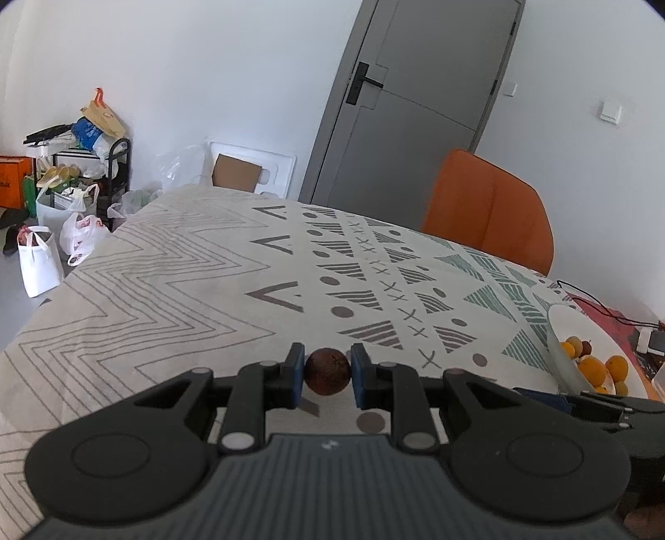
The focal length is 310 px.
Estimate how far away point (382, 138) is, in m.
1.470
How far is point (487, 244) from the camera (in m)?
0.768
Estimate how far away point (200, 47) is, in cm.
109.1
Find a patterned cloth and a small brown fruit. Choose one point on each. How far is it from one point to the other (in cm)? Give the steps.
Patterned cloth: at (174, 290), depth: about 20.3 cm
Small brown fruit: at (327, 370), depth: about 12.8 cm
Difference across the image: about 11.5 cm
Depth difference = 20.3 - 12.8 = 7.5 cm
Distance = sqrt(difference across the image^2 + depth difference^2) = sqrt(11.5^2 + 7.5^2) = 13.7 cm
